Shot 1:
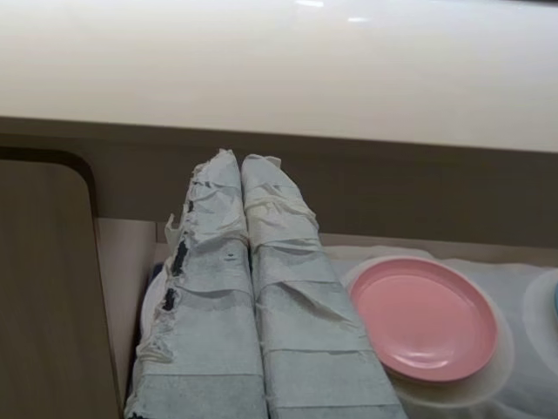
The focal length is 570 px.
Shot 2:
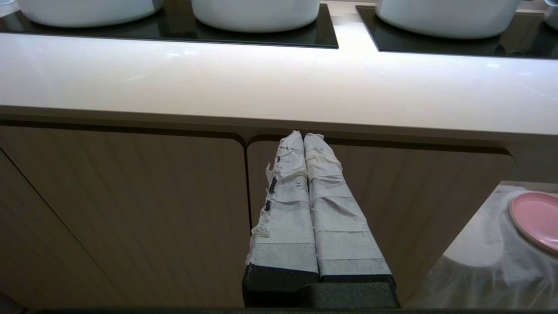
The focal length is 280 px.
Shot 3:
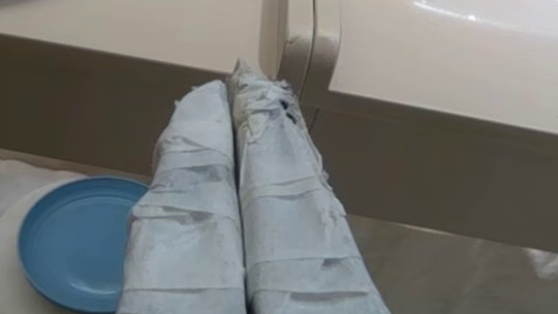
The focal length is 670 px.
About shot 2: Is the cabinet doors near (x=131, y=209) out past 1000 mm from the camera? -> nope
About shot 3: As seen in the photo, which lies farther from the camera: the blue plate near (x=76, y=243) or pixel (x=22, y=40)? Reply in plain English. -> The blue plate near (x=76, y=243) is farther.
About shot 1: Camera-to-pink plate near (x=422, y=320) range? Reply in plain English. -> Somewhere near 841 mm.
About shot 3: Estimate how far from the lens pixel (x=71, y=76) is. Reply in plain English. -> Depth: 375 mm.
